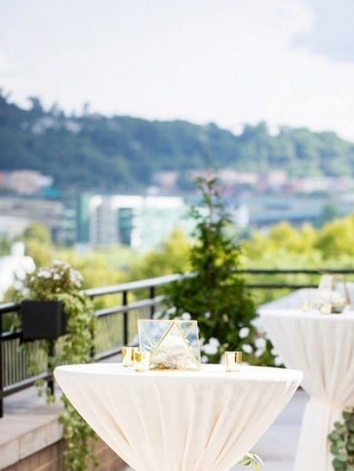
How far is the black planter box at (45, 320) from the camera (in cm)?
746.9
